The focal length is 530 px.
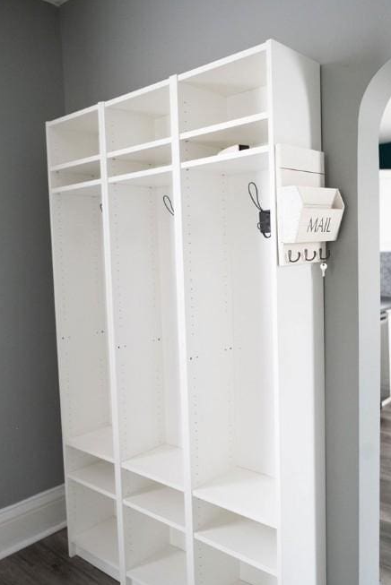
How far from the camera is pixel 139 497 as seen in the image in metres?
2.47

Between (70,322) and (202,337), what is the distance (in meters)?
0.89

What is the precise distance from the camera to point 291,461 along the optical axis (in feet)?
6.17

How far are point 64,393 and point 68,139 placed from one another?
1312mm

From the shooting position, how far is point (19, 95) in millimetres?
2906

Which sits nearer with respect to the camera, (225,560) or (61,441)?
(225,560)

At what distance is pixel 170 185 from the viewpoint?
252cm

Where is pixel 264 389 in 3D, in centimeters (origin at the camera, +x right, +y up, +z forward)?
(29, -41, 224)

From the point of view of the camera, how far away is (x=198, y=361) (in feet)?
7.11

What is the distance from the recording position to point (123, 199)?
2426mm

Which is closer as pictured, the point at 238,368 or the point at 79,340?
the point at 238,368

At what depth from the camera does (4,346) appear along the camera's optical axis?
286 centimetres

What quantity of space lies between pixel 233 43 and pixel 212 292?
3.41 ft

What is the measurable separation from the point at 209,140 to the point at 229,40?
1.53 ft

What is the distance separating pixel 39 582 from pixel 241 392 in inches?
54.5

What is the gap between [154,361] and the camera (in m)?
2.59

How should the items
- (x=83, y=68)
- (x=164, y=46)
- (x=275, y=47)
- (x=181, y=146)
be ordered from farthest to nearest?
1. (x=83, y=68)
2. (x=164, y=46)
3. (x=181, y=146)
4. (x=275, y=47)

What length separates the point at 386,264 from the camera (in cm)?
609

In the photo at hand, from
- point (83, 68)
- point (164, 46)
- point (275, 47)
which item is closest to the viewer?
point (275, 47)

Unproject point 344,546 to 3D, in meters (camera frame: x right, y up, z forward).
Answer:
(0.57, -0.96, 2.00)

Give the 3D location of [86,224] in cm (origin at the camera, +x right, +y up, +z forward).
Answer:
(-58, 36, 282)

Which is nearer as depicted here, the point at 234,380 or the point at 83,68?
the point at 234,380

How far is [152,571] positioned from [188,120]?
2.03 metres
